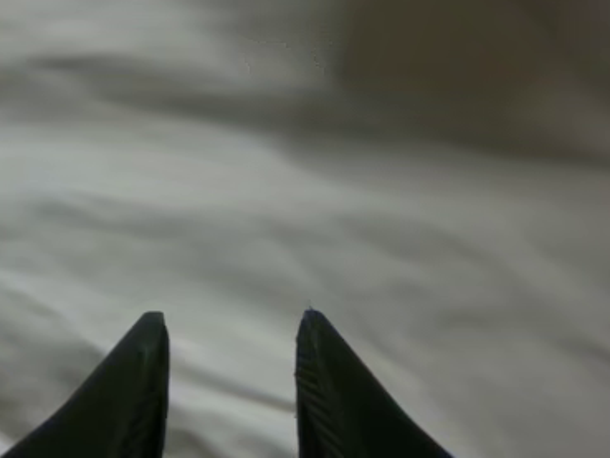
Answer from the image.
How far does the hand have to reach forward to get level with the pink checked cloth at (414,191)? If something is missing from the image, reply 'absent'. absent
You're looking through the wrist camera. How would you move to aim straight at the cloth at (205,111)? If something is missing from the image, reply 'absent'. left by 0.9 centimeters, up by 1.6 centimeters
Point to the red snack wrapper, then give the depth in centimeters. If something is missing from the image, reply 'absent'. absent
